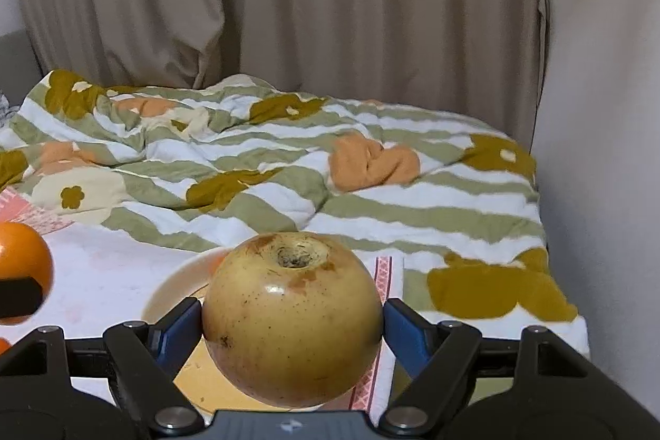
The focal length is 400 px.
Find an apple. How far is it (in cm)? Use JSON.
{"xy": [291, 308], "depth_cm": 11.2}
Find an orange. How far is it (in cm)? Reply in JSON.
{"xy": [7, 248], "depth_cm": 16.0}
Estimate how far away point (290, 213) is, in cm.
76.9
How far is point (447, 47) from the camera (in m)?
1.198
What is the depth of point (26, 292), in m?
0.154
